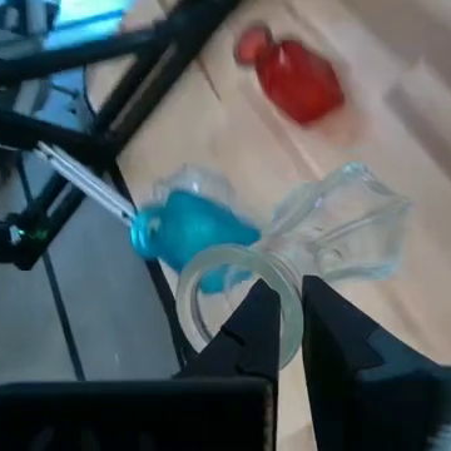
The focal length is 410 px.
Prompt: How wide is the red vase, for grasping purposes (m)?
Response: 0.053 m.

